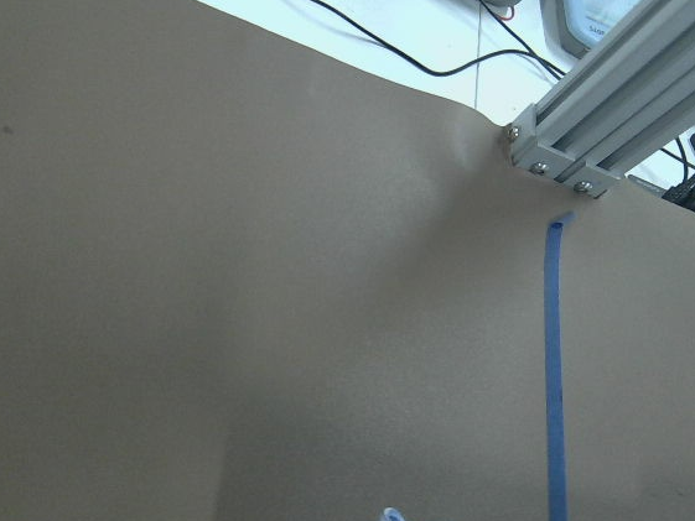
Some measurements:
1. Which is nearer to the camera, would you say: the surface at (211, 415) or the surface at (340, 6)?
The surface at (211, 415).
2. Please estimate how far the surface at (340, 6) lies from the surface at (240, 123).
About 282 millimeters.
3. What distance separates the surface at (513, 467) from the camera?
About 263 millimeters.
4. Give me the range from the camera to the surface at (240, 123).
About 287 millimeters.
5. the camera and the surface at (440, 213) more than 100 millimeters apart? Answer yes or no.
Yes.
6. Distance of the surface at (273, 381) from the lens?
About 238 millimeters.
